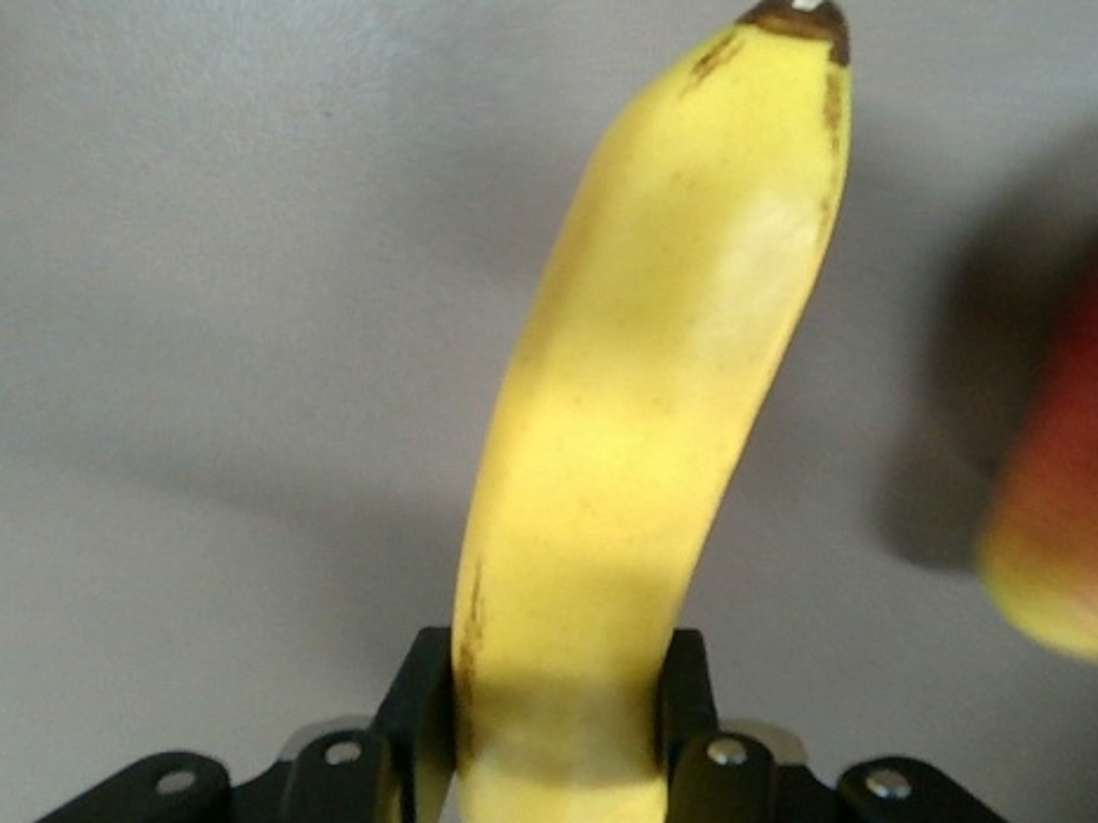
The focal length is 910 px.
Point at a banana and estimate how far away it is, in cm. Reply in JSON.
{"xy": [687, 252], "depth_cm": 11.0}
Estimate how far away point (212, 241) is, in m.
0.206
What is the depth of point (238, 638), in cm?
23.5
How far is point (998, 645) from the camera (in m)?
0.238
